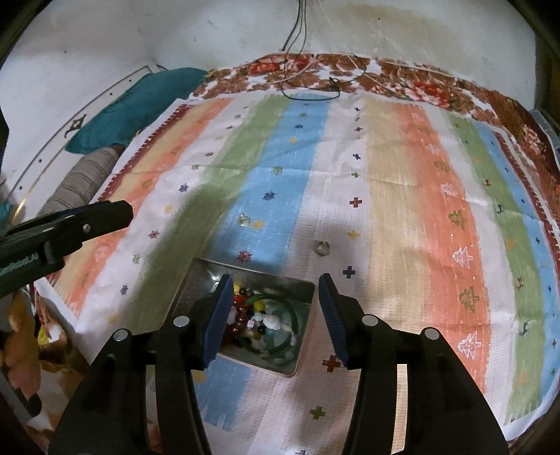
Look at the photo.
- greater camera distance (the metal tray near (196,284), the teal pillow near (139,104)): the teal pillow
- proximity winner the point at (335,56) vs the point at (269,410): the point at (269,410)
- estimated 3D distance, the metal tray near (196,284) to the teal pillow near (139,104): 81.4 centimeters
- camera depth of the point at (344,327): 7.4 centimeters
- the point at (265,192) depth estimate: 36.4 centimeters
- camera proximity the point at (341,303) vs the point at (371,124): the point at (341,303)
